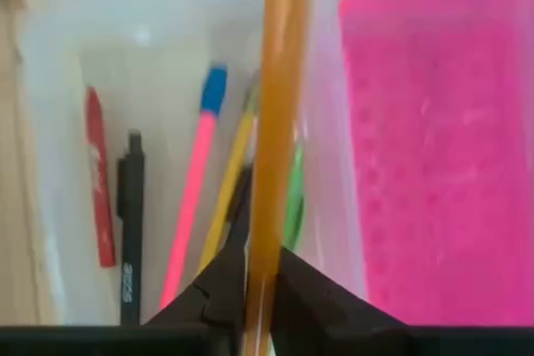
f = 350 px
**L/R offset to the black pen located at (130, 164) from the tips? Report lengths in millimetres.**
left by 55

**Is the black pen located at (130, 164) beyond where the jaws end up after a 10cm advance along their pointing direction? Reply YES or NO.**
NO

